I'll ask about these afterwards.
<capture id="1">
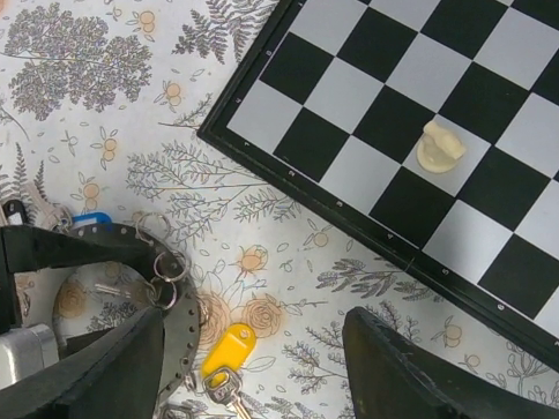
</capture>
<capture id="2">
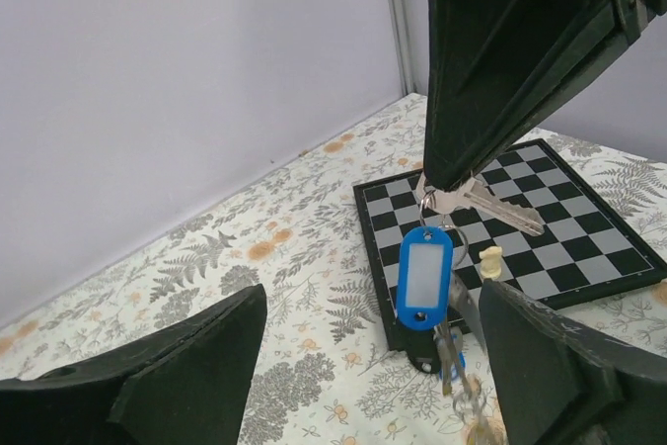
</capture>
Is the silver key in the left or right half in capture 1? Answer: left
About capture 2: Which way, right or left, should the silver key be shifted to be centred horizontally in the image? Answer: left
